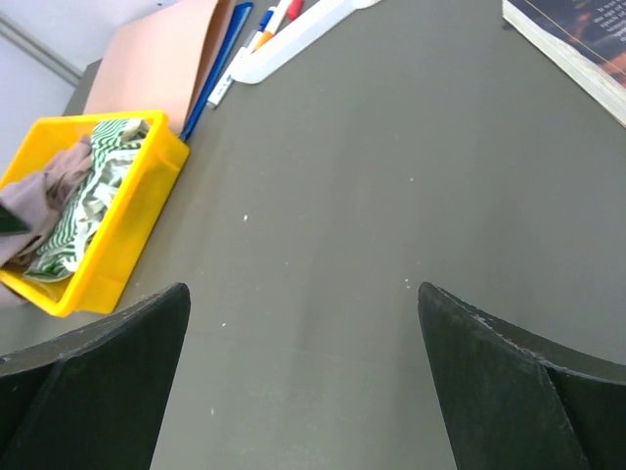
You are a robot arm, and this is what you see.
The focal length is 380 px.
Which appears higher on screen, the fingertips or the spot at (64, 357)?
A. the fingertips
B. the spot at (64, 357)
A. the fingertips
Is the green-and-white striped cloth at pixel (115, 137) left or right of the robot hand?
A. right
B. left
B. left
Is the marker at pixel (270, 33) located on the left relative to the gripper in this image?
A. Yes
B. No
A. Yes
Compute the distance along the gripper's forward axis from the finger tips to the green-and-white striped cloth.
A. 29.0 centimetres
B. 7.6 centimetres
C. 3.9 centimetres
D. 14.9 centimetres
A. 29.0 centimetres
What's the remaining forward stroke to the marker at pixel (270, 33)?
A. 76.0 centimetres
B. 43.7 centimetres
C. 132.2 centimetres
B. 43.7 centimetres
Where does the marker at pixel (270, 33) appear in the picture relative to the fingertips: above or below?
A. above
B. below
A. above
